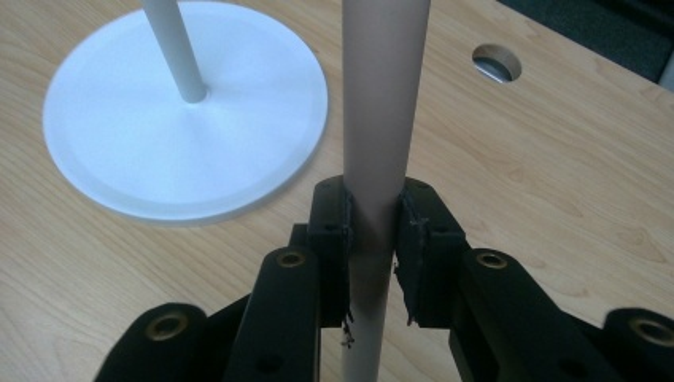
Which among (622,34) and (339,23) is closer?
(339,23)

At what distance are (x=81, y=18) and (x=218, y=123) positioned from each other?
0.174 m

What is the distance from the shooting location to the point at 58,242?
0.223 metres

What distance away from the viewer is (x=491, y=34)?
352 mm

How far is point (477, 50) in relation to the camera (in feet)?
1.134

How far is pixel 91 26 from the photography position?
300mm

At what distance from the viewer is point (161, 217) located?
226mm

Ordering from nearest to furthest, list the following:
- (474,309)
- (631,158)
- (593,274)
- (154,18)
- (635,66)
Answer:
1. (474,309)
2. (154,18)
3. (593,274)
4. (631,158)
5. (635,66)

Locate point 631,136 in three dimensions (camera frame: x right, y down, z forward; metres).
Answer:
(0.272, -0.050, 0.316)

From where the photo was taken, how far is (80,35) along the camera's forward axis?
0.965 feet

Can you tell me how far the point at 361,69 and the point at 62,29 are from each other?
34.9 cm

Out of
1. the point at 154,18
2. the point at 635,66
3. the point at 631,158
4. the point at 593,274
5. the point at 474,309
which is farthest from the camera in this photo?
the point at 635,66

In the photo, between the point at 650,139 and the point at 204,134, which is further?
the point at 650,139

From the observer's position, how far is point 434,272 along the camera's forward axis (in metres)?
0.077

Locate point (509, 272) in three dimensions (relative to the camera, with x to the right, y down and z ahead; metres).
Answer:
(0.034, 0.016, 0.067)

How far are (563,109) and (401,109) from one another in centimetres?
32.1

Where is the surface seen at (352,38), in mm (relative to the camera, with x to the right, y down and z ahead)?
(3, -30, 68)

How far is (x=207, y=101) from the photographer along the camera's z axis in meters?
0.269

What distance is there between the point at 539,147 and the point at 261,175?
0.237 m

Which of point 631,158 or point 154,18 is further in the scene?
point 631,158

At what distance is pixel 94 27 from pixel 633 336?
39.3cm

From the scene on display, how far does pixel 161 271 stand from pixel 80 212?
0.072 metres

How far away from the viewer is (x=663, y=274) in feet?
0.857
